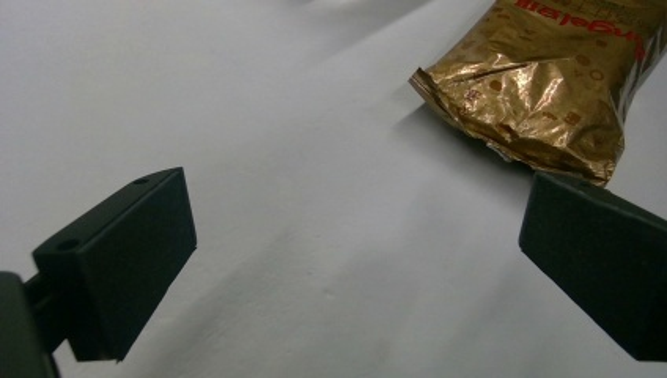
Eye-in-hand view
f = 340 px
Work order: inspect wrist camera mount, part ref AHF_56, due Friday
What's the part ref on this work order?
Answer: The part ref is AHF_56.
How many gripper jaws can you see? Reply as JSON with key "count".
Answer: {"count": 2}
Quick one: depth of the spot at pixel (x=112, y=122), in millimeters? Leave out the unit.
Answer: 154
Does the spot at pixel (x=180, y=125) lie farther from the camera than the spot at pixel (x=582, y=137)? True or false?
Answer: true
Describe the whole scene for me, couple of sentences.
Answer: Two dark gripper jaws come in from the left and right over a plain whitish surface. A shiny gold packet with red lettering lies at the upper right, partly cut off by the frame. Soft shadows fall across the surface.
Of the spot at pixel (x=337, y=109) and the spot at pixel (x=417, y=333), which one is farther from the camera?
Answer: spot at pixel (x=337, y=109)
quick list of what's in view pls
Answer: shiny packet, gripper jaws, pale surface
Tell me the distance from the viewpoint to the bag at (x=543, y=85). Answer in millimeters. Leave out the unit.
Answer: 139
